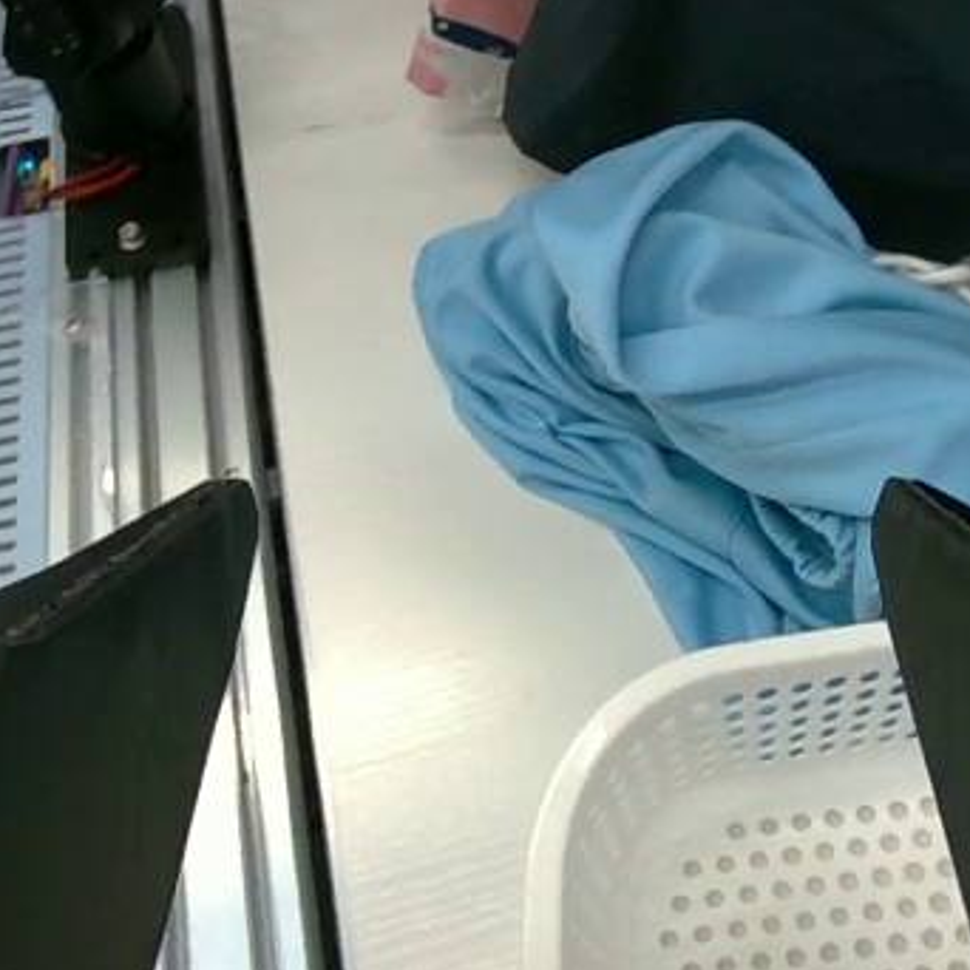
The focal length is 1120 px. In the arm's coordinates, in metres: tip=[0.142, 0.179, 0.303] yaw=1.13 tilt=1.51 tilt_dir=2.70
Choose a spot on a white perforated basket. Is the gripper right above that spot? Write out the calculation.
White perforated basket: pixel (741, 869)
Where the gripper would land: (568, 861)
Error right in the image ≈ 0.061 m
Error up in the image ≈ 0.014 m
Image right, in the arm's axes = (cos(yaw), sin(yaw)) = (cos(1.13), sin(1.13)) = (0.427, 0.904)
Image up, in the arm's axes = (-sin(yaw), cos(yaw)) = (-0.904, 0.427)
Move = error right · image right + error up · image up = 0.061 · (0.427, 0.904) + 0.014 · (-0.904, 0.427) = (0.013, 0.061) m
New position = tip + move = (0.142, 0.179) + (0.013, 0.061) = (0.155, 0.240) m
Length of the move = √(0.013² + 0.061²) = 0.062 m
Lined up (within 0.02 m)? 0.062 ≥ 0.02, so no
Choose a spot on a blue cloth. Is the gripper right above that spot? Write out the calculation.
Blue cloth: pixel (670, 338)
Where the gripper would land: (568, 861)
Error right in the image ≈ 0.035 m
Error up in the image ≈ 0.156 m
Image right, in the arm's axes = (cos(yaw), sin(yaw)) = (cos(1.13), sin(1.13)) = (0.427, 0.904)
Image up, in the arm's axes = (-sin(yaw), cos(yaw)) = (-0.904, 0.427)
Move = error right · image right + error up · image up = 0.035 · (0.427, 0.904) + 0.156 · (-0.904, 0.427) = (-0.126, 0.098) m
New position = tip + move = (0.142, 0.179) + (-0.126, 0.098) = (0.016, 0.277) m
Length of the move = √((-0.126)² + 0.098²) = 0.160 m
Lined up (within 0.02 m)? 0.160 ≥ 0.02, so no
